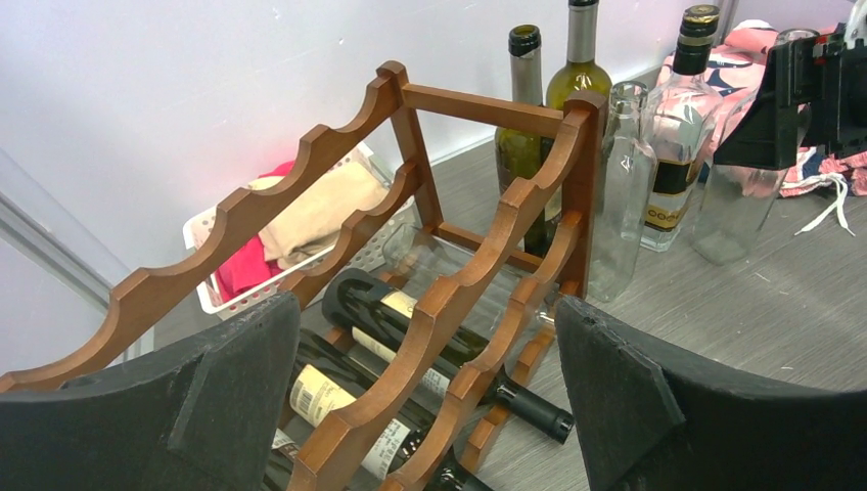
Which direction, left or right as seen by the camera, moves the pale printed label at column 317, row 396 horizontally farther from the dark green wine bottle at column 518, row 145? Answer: left
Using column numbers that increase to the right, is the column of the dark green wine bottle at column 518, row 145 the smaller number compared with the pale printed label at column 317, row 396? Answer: no
